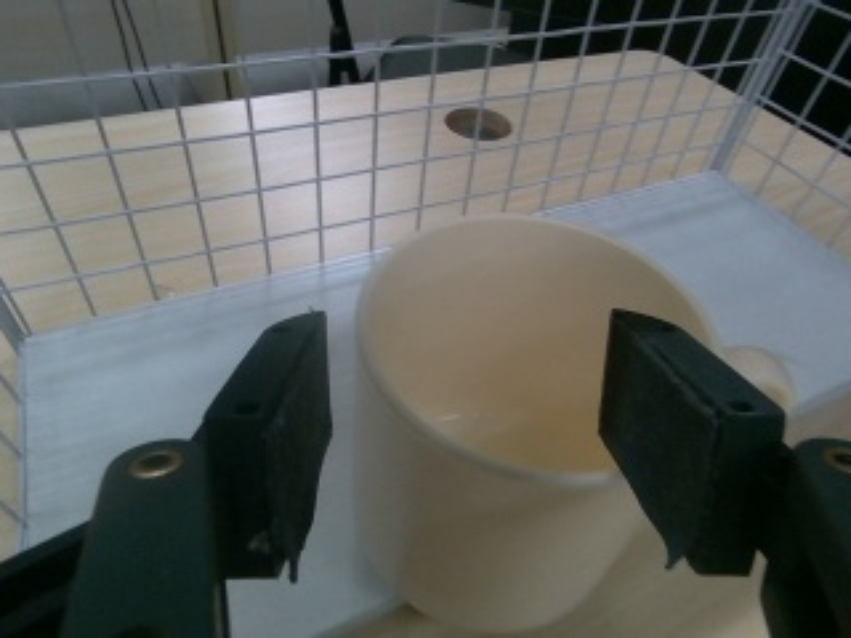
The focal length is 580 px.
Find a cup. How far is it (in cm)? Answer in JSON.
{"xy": [501, 426], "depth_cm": 20.4}
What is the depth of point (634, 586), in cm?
19.6
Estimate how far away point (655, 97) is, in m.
0.471
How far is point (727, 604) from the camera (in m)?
0.195
